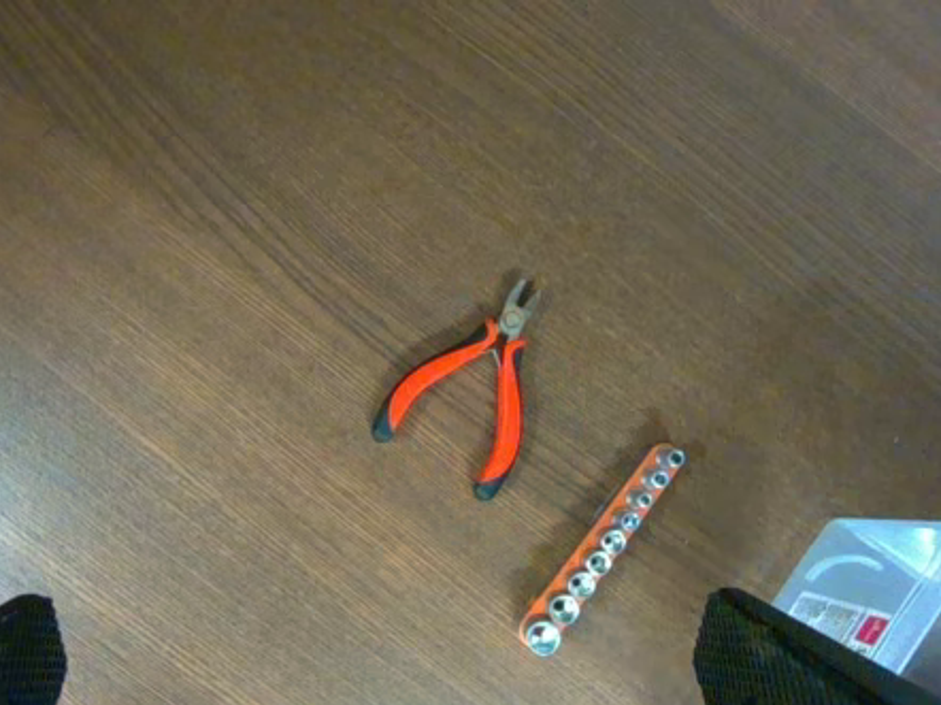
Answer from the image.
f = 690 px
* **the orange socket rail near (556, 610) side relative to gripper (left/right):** right
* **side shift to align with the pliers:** 54mm right
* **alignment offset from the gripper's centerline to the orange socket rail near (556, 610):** 81mm right, then 169mm down
